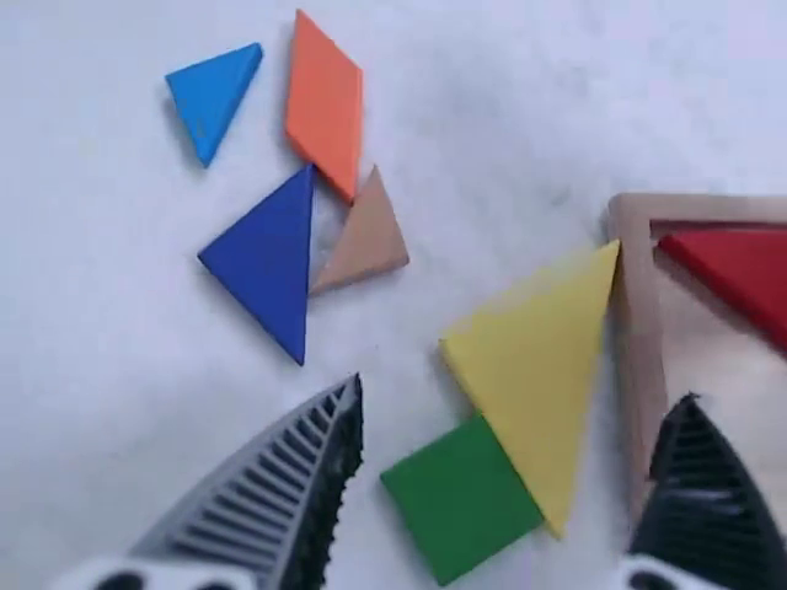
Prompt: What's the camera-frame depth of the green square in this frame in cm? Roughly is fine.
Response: 16 centimetres.

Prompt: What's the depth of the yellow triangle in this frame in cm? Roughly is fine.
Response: 18 centimetres.

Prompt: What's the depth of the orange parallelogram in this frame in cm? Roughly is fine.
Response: 19 centimetres.

